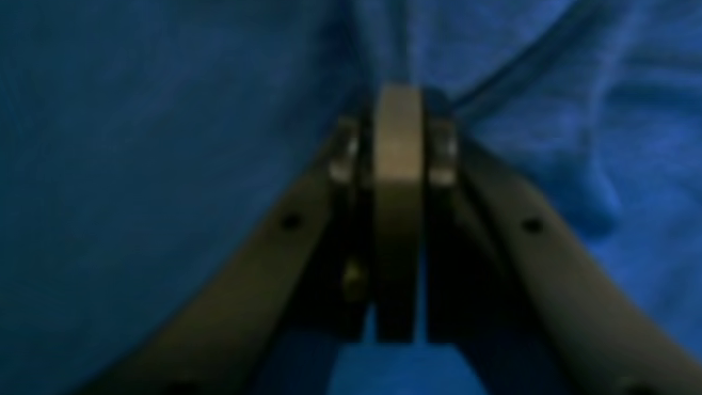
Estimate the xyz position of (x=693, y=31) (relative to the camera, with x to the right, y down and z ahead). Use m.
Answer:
(0.089, -0.043, 0.143)

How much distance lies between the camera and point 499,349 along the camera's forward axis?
3.14 inches

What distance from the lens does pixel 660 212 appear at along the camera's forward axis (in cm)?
14.9

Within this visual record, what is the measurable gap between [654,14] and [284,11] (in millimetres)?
98

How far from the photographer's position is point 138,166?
0.173 metres

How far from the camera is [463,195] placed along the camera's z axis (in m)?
0.091

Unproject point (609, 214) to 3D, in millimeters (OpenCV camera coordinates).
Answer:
(68, 4, 147)

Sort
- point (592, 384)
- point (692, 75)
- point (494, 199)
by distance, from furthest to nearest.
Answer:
1. point (692, 75)
2. point (494, 199)
3. point (592, 384)

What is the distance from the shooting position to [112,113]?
173 mm

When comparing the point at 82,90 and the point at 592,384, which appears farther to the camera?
the point at 82,90

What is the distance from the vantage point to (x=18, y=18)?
18.4 centimetres

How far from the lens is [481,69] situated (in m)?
0.150

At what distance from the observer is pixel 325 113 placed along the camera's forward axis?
0.520 feet

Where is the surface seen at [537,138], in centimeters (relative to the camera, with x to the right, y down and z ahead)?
(4.9, -1.5, 14.7)

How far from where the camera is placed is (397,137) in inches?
3.82

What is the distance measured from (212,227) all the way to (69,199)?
4.4cm

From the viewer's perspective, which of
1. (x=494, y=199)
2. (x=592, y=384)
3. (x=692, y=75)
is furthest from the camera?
(x=692, y=75)

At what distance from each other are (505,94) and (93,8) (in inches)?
4.77

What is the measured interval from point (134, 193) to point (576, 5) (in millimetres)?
133

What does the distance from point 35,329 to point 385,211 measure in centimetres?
13.5

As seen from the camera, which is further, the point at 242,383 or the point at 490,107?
the point at 490,107

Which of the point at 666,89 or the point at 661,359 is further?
the point at 666,89

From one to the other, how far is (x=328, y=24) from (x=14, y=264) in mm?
115
